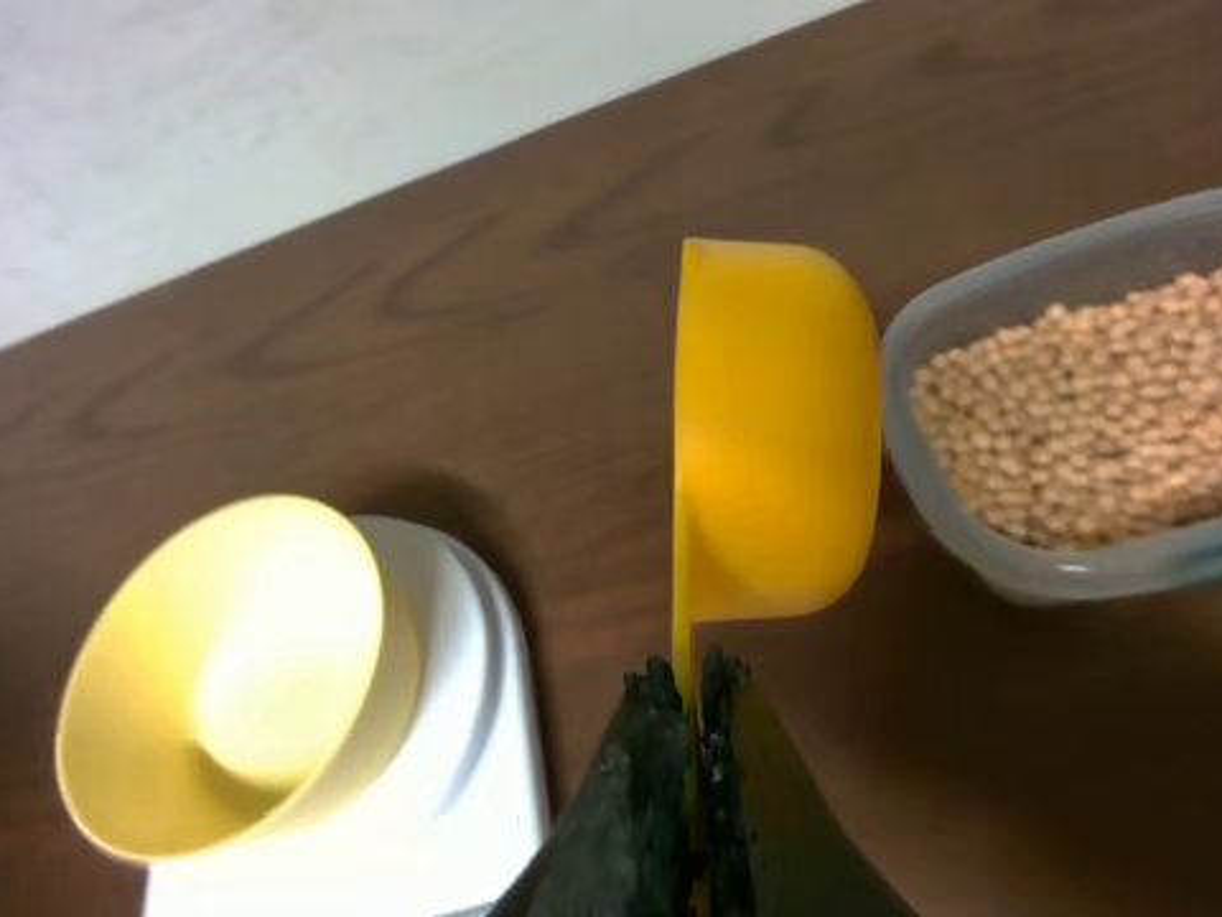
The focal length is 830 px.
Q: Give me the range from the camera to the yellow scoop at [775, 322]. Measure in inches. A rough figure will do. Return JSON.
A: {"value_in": 4}
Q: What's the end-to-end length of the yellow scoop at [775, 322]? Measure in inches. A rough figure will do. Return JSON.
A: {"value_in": 2}
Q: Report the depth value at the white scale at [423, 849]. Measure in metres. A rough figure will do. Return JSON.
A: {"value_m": 0.27}
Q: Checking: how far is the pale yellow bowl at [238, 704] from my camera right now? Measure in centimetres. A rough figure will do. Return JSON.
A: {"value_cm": 30}
